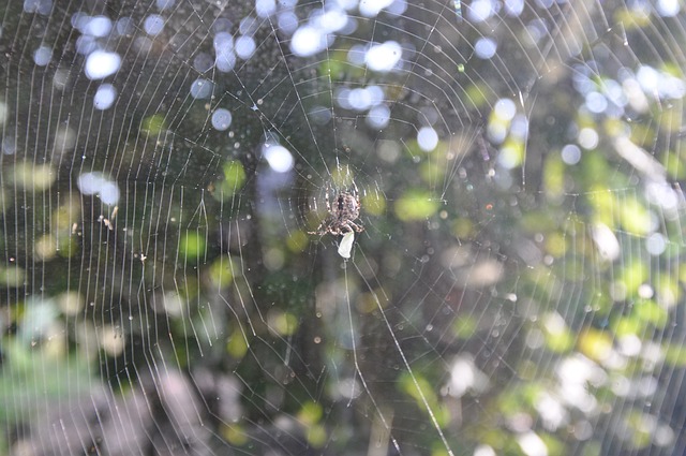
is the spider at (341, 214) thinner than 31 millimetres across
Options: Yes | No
Yes
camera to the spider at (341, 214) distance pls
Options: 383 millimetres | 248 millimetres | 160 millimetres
248 millimetres
